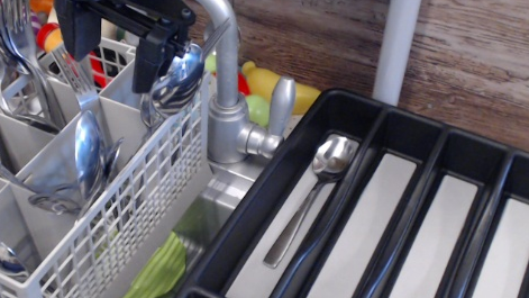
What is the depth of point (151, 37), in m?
0.402
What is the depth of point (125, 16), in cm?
41.4
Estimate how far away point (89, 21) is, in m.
0.449
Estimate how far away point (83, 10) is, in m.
0.435
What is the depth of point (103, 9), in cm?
41.9
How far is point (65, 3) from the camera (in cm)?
41.8
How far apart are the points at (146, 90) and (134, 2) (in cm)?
6.2
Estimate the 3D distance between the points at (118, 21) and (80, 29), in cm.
3.7
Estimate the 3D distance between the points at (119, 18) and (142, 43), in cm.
2.5
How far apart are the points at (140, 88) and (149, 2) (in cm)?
6.0
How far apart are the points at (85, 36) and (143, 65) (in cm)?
6.0
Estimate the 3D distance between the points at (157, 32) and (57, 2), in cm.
6.9
